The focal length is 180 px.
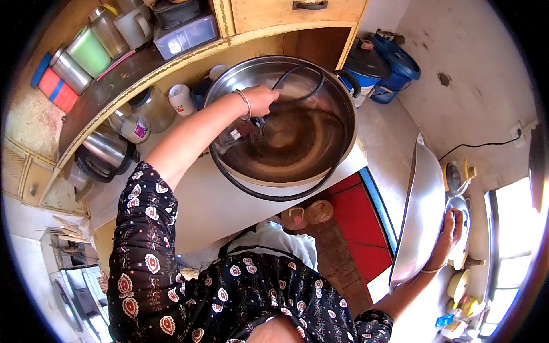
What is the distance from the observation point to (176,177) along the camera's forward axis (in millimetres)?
237

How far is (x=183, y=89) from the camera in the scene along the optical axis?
479 millimetres

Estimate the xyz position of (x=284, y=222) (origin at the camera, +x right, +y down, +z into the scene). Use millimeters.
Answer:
(69, 335, 1098)

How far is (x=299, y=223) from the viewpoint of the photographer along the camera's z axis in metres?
1.010

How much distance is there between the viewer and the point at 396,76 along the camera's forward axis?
0.559m

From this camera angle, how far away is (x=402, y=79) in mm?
580

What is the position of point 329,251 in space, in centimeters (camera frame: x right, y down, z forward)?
(46.0, 67.4, 131.9)

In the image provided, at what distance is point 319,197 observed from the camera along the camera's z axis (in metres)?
1.268

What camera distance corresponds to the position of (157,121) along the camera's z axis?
1.781ft

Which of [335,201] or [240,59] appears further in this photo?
[335,201]

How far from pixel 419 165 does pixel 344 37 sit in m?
0.356

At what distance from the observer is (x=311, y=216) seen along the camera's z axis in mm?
1108

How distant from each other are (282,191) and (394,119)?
91.1cm

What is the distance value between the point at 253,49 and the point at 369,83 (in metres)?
0.464

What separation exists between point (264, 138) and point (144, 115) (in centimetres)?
40.4

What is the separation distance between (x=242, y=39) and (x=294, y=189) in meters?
0.279

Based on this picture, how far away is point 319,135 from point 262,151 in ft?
0.500

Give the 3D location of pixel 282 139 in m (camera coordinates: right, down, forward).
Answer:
(0.022, -0.078, 0.451)

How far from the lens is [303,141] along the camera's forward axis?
449 millimetres
